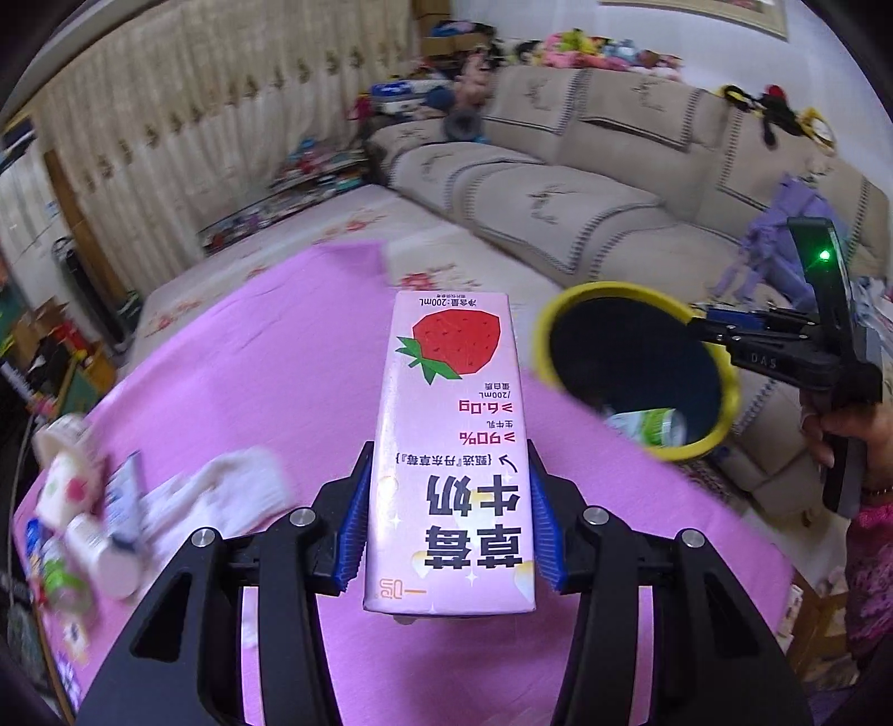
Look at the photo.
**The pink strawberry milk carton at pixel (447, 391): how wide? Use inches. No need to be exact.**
Around 2 in.

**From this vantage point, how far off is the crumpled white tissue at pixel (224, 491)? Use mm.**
Around 197 mm.

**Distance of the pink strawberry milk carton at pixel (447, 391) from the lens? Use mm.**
Around 109 mm.

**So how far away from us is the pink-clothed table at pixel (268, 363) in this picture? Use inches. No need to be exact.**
Around 11 in.

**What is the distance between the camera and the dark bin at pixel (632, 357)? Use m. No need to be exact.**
Around 0.40 m.

